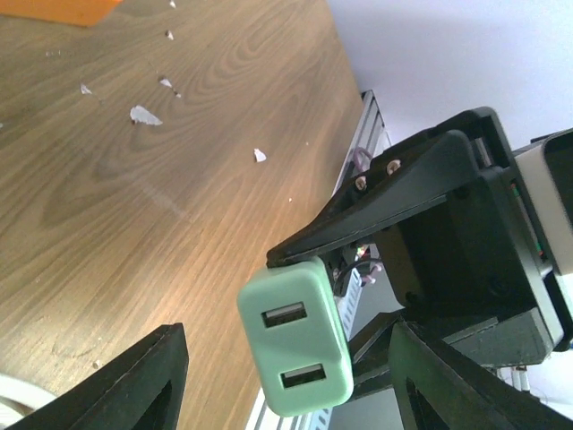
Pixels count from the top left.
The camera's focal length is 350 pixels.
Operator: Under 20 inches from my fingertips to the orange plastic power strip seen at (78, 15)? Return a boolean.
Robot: true
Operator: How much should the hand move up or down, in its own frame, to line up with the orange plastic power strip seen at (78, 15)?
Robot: up 3.5 inches
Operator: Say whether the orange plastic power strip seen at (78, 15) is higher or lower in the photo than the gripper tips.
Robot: higher
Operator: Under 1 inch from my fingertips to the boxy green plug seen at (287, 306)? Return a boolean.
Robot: true
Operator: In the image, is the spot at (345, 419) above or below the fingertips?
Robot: below
